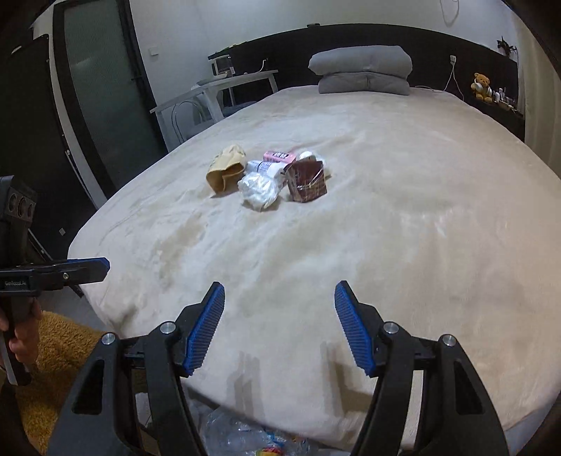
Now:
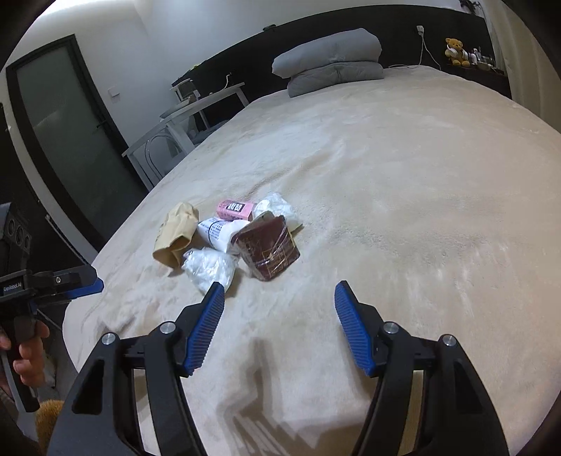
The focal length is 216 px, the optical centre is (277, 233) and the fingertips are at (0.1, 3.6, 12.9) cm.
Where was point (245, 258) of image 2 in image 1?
[291, 183]
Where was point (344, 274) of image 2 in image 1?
[359, 204]
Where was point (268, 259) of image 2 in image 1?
[307, 186]
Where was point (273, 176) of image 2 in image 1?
[308, 144]
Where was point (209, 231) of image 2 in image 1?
[258, 166]
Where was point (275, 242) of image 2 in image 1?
[314, 176]
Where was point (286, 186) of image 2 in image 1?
[319, 151]
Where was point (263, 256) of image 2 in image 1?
[305, 183]
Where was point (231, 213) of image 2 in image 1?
[277, 159]
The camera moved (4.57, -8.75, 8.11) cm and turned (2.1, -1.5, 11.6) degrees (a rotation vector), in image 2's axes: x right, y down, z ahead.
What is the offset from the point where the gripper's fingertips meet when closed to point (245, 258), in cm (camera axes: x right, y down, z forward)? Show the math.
In image 1: (291, 183)
Lens distortion: small
Without the rotation = (291, 183) rotated by (-2.1, 1.5, -11.6) degrees = (287, 189)
Parallax in y = 189 − 258 = -69 px
Pixels from centre = 189 − 233 = -44 px
Depth = (focal length × move down − pixels from centre × move ahead) / parallax = (216 × (-8.75) − (-44) × 8.11) / (-69) = (-1890 − (-356.84)) / (-69) = -1533.16 / (-69) = 22.2 cm
Right of the camera = (x − centre x) × depth / focal length = (245 − 277) × 22.2 / 216 = -3.3 cm
Down from the camera = (y − centre y) × depth / focal length = (258 − 233) × 22.2 / 216 = 2.6 cm
Offset = (right, down, depth) − fingertips = (-3.3, 2.6, 22.2) − (0.1, 3.6, 12.9) = (-3.4, -1.0, 9.3) cm
Is that point where the fingertips would close? no
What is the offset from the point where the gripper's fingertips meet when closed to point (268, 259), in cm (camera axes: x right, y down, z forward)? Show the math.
In image 1: (307, 186)
Lens distortion: small
Without the rotation = (307, 186) rotated by (-2.1, 1.5, -11.6) degrees = (303, 188)
Parallax in y = 188 − 259 = -71 px
Pixels from centre = 188 − 233 = -45 px
Depth = (focal length × move down − pixels from centre × move ahead) / parallax = (216 × (-8.75) − (-45) × 8.11) / (-71) = (-1890 − (-364.95)) / (-71) = -1525.05 / (-71) = 21.5 cm
Right of the camera ≈ -1.0 cm
Down from the camera ≈ 2.7 cm
Offset = (right, down, depth) − fingertips = (-1.0, 2.7, 21.5) − (0.1, 3.6, 12.9) = (-1.1, -0.9, 8.6) cm
Is that point where the fingertips would close? no
